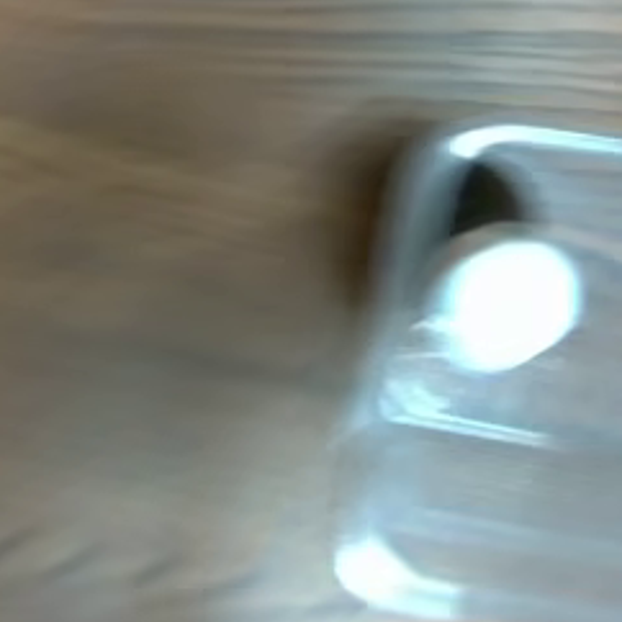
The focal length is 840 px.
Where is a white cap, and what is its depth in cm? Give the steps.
Location: (505, 302)
Edge pixels: (465, 368), (544, 241)
Apparent size = sqrt((544 - 465)^2 + (368 - 241)^2) = 150 px
Physical size ≈ 3.4 cm
Depth = focal length * physical size / apparent size = 840 * 3.4 / 150 = 19.0 cm
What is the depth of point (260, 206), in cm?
30.5
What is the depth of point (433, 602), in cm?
33.6
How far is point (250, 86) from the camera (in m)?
0.297
